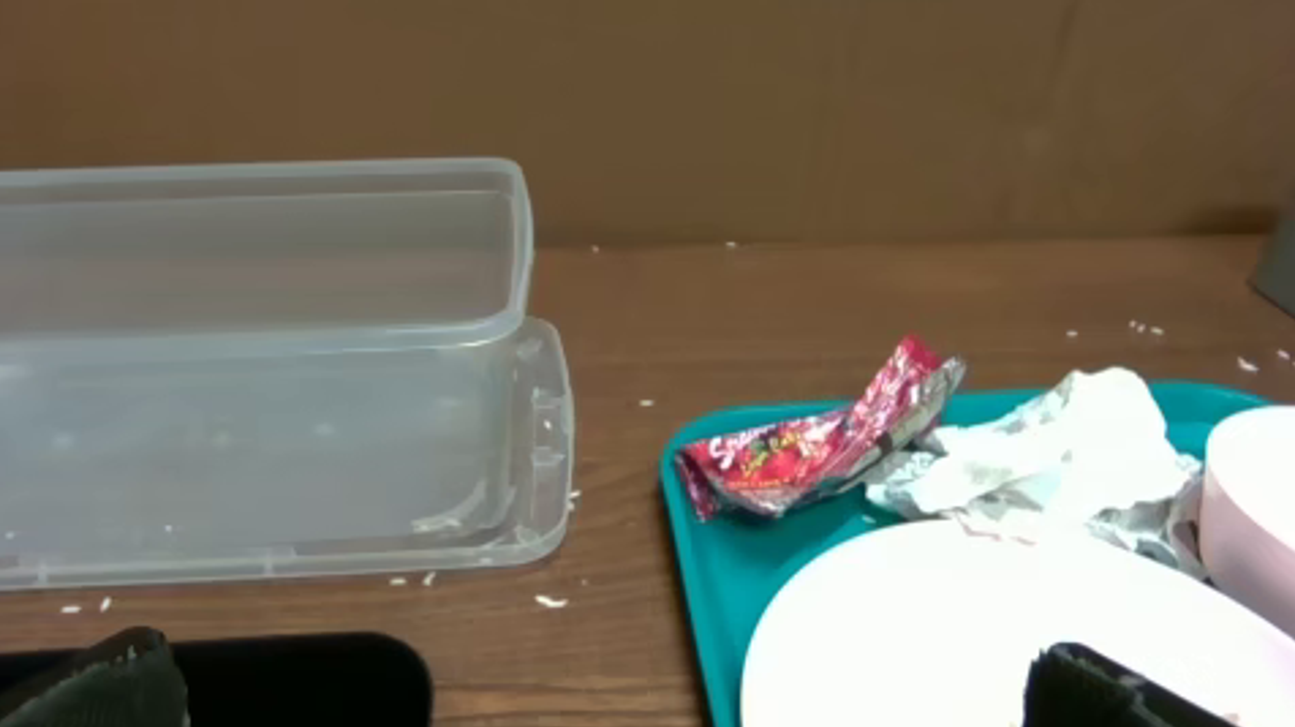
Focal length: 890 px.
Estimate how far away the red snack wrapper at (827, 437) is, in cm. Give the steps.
True size ≈ 13.6 cm
Endpoints: (692, 504), (965, 369)
Size in pixels = √((965 − 692)² + (504 − 369)²) = 305 px
Distance from the camera = focal length × true size / size in pixels = 890 × 13.6 / 305 = 39.7 cm
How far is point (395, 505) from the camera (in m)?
0.371
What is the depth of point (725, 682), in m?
0.289
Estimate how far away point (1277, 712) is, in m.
0.273
